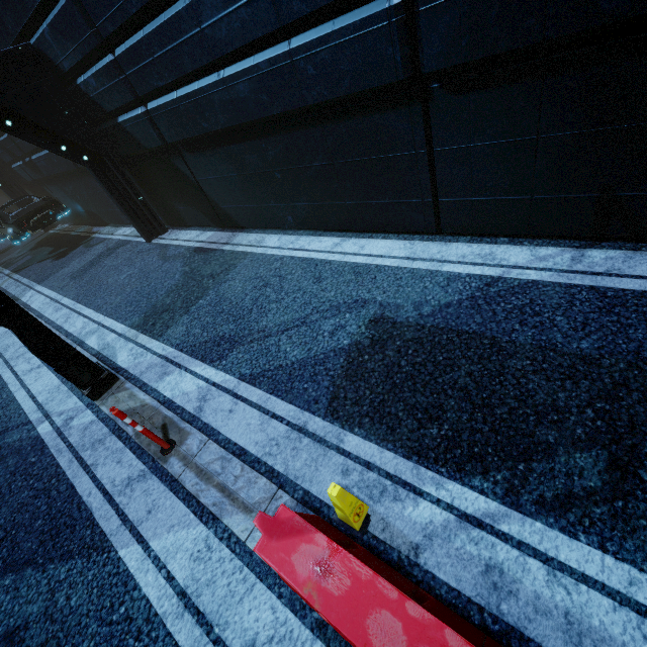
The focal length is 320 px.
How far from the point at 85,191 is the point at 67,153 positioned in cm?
515

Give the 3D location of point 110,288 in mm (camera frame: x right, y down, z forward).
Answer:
(-5756, -943, 8750)

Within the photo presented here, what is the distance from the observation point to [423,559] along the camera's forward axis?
2584 mm

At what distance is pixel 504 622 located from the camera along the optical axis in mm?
2207

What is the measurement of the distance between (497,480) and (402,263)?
11.3 feet

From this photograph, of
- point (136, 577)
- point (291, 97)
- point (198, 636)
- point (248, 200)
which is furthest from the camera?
point (248, 200)

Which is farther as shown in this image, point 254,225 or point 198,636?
point 254,225

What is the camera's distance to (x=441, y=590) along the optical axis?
2.42 meters

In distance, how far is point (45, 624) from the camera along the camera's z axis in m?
3.18

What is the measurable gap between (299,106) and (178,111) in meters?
3.06

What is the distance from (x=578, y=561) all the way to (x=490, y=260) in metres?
3.56

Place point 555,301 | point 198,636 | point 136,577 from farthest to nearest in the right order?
1. point 555,301
2. point 136,577
3. point 198,636

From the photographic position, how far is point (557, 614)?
213 cm

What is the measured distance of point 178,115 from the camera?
255 inches

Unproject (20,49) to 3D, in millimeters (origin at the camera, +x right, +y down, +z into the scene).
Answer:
(-6829, -6191, 7297)

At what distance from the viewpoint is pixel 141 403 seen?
196 inches

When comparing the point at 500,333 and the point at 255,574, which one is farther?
the point at 500,333

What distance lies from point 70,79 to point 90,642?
11.0 metres

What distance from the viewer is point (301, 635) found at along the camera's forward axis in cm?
251

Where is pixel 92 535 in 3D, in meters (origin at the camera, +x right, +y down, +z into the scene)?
(-2.64, 2.42, 3.69)

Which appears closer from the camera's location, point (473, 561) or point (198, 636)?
point (473, 561)

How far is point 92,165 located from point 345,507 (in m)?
10.7

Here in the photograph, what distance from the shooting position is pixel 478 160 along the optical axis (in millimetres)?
4301
